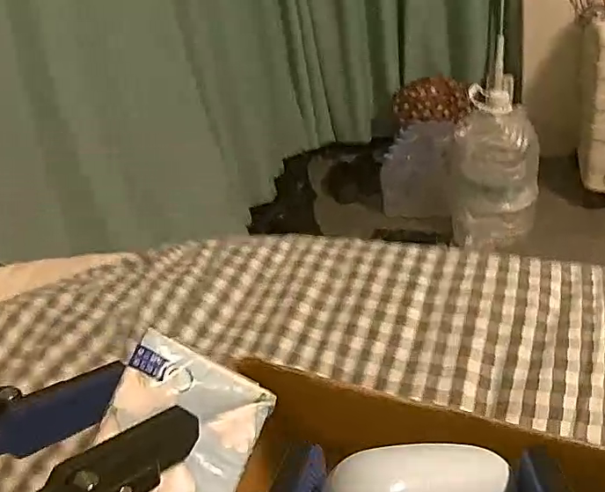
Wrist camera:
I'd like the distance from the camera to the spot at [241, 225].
1.8 metres
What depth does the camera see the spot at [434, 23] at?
2.0 metres
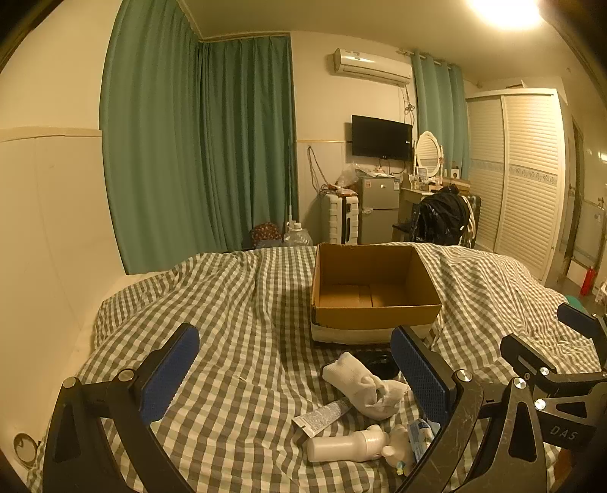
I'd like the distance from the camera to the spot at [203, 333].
0.3 metres
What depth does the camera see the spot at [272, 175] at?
2.3 metres
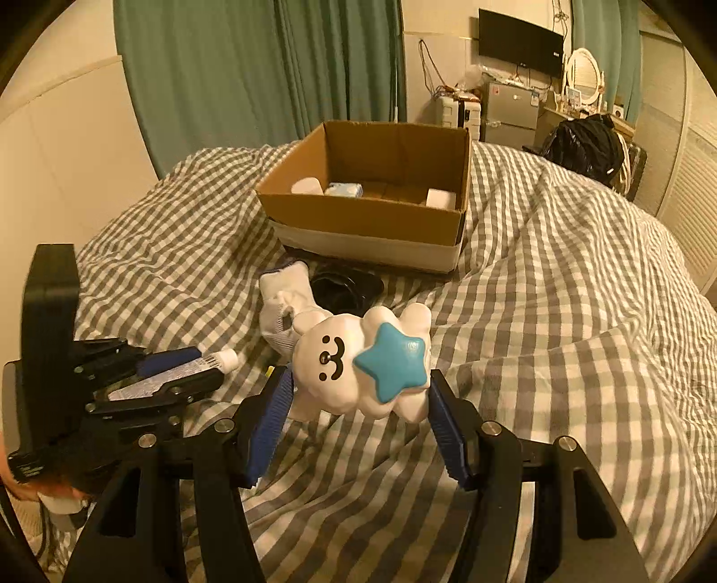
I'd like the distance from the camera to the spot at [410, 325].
0.1 metres
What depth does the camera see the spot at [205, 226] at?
0.3 metres
